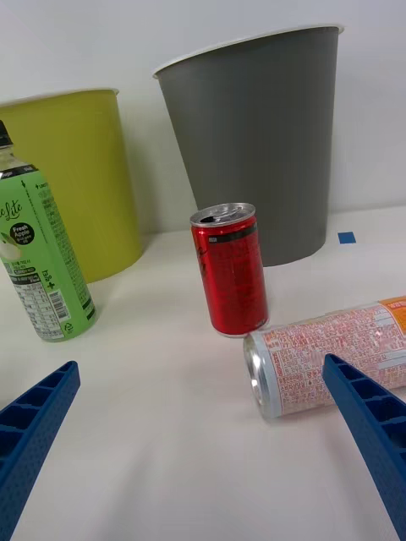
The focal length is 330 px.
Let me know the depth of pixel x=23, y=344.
34.2 cm
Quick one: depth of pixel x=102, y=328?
34.2 cm
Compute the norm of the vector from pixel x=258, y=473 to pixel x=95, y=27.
55.8 cm
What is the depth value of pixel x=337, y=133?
47.1 cm
